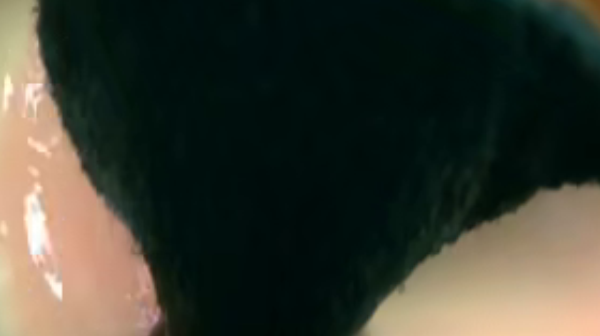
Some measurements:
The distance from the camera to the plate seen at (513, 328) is 10.7 cm.
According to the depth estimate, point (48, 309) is 9.7 cm from the camera.
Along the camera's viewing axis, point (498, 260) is 10.1 cm out.
